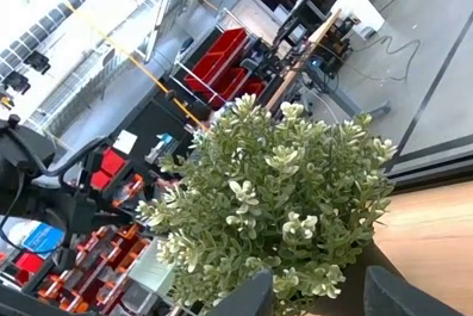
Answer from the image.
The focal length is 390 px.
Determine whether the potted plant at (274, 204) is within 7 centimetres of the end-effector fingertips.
no
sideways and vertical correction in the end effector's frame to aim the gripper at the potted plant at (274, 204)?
left: 1.2 centimetres and down: 2.4 centimetres
